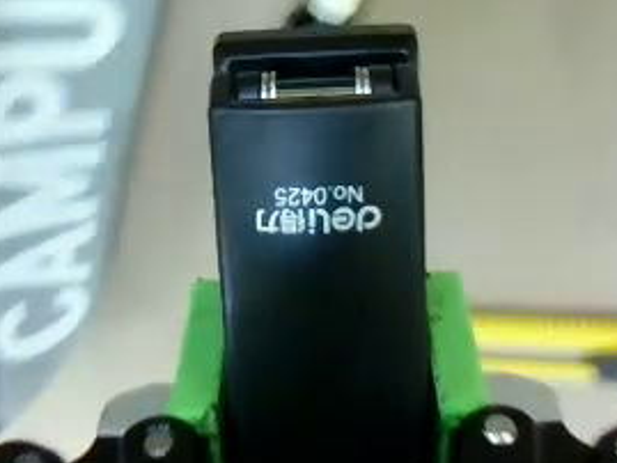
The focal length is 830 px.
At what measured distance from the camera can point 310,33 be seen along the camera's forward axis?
121 mm

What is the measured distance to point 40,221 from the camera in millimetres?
237

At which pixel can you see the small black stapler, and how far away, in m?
[319,248], 0.116 m

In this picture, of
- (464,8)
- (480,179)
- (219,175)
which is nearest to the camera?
(219,175)

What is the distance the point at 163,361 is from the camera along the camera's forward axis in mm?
312

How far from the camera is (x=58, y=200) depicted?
237mm

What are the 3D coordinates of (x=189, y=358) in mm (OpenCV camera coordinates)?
(-19, 21, 134)

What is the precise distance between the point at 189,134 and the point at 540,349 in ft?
0.454

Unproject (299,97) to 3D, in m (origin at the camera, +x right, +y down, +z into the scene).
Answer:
(-0.001, -0.018, 0.113)

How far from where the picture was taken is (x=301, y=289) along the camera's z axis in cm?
11.8

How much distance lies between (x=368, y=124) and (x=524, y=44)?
4.96 inches

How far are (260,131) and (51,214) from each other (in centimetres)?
14.4

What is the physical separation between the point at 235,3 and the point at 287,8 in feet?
0.049

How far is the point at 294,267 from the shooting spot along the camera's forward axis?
0.117 metres

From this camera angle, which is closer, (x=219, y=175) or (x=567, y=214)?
(x=219, y=175)

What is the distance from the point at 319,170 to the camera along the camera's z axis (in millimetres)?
113

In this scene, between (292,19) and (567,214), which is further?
(567,214)

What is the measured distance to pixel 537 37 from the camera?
21.9 cm
